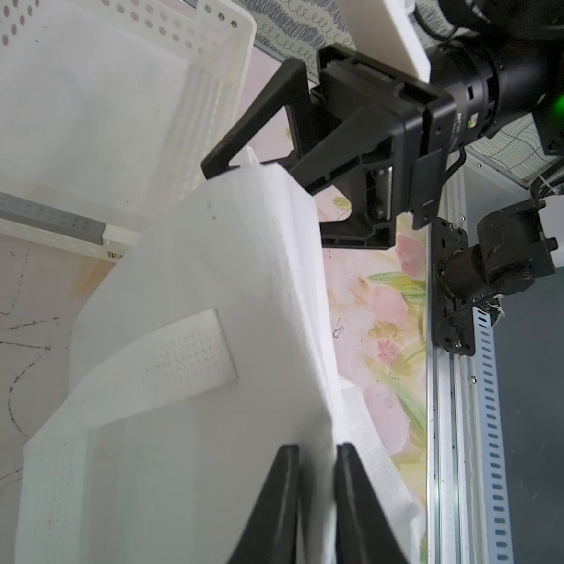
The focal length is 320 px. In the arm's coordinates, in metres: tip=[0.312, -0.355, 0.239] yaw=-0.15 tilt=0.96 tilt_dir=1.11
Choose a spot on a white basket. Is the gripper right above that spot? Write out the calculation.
White basket: at (71, 104)
Where the gripper would land: (316, 463)
Error right in the image: about -0.177 m
Error up in the image: about 0.289 m
Image right, in the arm's axes = (cos(yaw), sin(yaw)) = (cos(-0.15), sin(-0.15)) = (0.989, -0.149)
Image up, in the arm's axes = (-sin(yaw), cos(yaw)) = (0.149, 0.989)
Move = error right * image right + error up * image up = -0.177 * (0.989, -0.149) + 0.289 * (0.149, 0.989) = (-0.132, 0.312) m
New position = tip + move = (0.312, -0.355) + (-0.132, 0.312) = (0.180, -0.043) m
Length of the move = sqrt((-0.132)^2 + 0.312^2) = 0.339 m
Lined up (within 0.02 m)? 0.339 >= 0.02, so no
